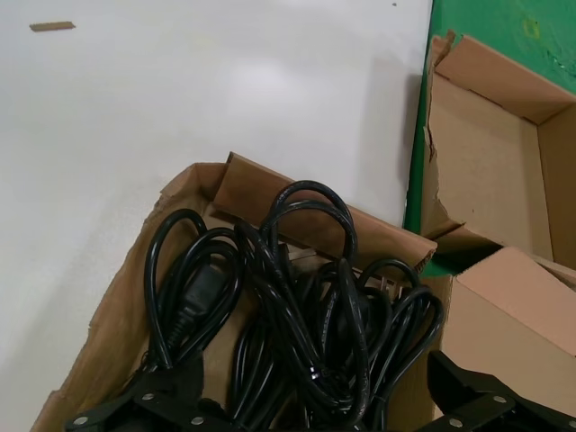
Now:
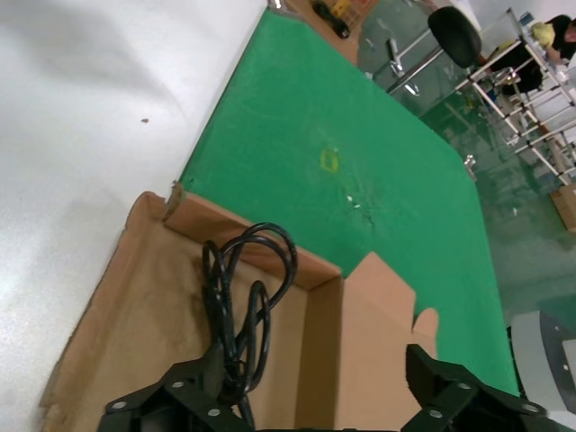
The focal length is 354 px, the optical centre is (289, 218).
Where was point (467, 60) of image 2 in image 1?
out of view
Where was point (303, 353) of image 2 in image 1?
[545, 166]
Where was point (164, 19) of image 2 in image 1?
out of view
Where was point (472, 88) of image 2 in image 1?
out of view
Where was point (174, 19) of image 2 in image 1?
out of view
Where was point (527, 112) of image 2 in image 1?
out of view
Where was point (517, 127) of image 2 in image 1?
out of view
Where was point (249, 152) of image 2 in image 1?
[469, 24]
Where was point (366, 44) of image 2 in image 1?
out of view
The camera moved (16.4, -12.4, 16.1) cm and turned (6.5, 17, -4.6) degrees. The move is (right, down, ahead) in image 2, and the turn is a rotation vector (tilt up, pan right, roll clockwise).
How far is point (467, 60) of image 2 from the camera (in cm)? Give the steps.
Same point in image 1: out of view, so can't triangulate
Depth ≈ 193.9 cm
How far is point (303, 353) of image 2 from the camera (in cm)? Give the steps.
Same point in image 1: (545, 166)
Lens distortion: small
Without the rotation = (545, 166) rotated by (-6.5, -17, 4.6) degrees = (410, 225)
Parallax in y = 225 − 353 = -128 px
Pixels from centre = 225 − 218 = 7 px
Depth = (focal length × move down − pixels from centre × move ahead) ÷ parallax = (354 × (-12.4) − 7 × 16.1) ÷ (-128) = (-4389.6 − 112.7) ÷ (-128) = -4502.3 ÷ (-128) = 35.2 cm
